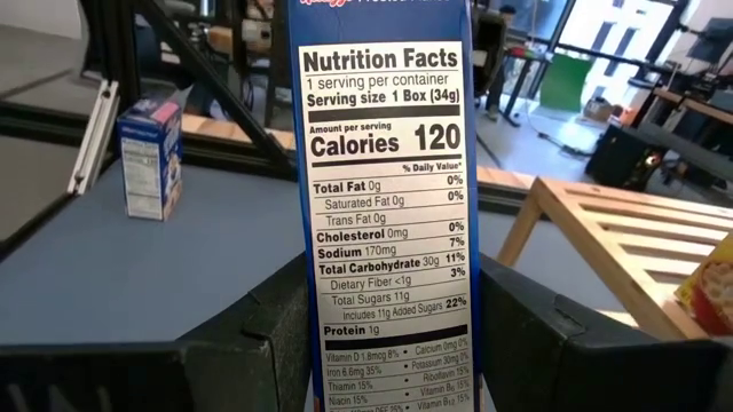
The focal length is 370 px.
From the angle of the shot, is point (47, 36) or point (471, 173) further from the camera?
point (47, 36)

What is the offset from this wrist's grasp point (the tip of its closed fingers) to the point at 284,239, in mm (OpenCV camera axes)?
(-105, 25, 335)

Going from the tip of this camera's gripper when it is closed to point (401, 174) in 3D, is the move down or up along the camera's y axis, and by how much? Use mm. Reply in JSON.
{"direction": "up", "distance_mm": 25}

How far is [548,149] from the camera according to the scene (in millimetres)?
3372

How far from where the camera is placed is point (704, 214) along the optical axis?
0.34m

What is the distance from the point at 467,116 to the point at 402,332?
0.05m

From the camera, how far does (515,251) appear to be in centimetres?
36.3

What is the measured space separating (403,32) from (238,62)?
20.2 cm

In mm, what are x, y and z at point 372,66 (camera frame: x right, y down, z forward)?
(2, -29, 80)

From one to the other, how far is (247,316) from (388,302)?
0.03 m

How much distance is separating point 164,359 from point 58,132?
62.6cm

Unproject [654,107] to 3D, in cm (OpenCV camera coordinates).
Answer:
(257.9, -85.1, 325.6)

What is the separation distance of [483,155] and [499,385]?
2992 mm

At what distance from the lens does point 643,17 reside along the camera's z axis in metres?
3.86

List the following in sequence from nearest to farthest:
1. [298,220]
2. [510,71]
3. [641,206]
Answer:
[641,206] < [298,220] < [510,71]

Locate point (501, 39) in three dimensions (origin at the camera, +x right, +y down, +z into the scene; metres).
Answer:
(0.095, -0.114, 0.257)

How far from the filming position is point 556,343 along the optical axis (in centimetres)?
6.0

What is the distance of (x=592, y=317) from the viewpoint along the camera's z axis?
0.212ft

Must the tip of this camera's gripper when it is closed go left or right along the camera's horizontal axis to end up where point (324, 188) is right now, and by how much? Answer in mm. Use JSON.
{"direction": "left", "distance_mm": 19}

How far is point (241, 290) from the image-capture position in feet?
1.20

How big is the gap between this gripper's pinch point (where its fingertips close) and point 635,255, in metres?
0.22

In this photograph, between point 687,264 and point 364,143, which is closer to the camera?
point 364,143

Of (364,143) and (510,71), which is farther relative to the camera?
(510,71)

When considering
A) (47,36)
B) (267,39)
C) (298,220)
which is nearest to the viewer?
(267,39)

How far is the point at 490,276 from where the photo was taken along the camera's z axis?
0.275 ft

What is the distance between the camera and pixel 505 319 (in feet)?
0.25

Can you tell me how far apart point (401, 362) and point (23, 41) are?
3.89 m
